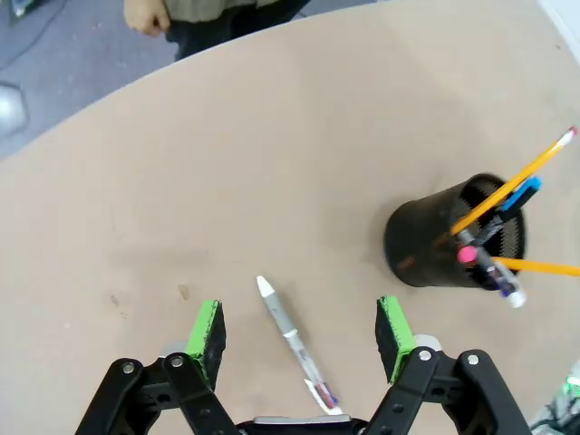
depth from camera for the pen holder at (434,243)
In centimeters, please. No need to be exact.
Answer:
21
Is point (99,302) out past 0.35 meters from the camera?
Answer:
Nope
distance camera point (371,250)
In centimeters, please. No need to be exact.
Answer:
28
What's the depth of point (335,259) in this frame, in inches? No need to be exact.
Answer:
11
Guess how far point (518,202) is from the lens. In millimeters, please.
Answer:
182
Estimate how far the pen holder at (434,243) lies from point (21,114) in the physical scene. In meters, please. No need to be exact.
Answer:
1.46
